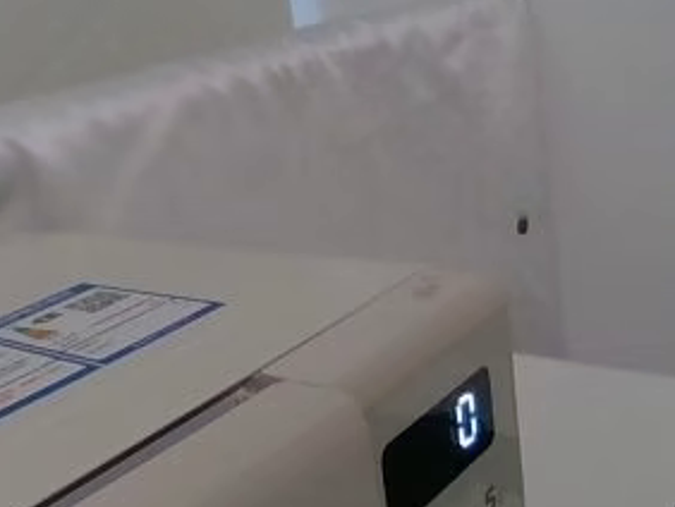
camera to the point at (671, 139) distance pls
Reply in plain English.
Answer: Roughly 807 mm.
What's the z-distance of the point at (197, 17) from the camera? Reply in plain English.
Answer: 802 mm or so.
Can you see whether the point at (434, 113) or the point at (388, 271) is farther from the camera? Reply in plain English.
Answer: That would be the point at (434, 113).
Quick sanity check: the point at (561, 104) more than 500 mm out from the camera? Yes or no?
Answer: Yes
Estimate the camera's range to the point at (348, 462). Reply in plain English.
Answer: The point at (348, 462) sits about 206 mm away.
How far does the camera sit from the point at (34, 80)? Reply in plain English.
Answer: Approximately 659 mm.
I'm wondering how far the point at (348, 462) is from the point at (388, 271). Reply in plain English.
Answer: approx 80 mm
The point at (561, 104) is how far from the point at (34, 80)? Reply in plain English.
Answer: Estimated: 443 mm.
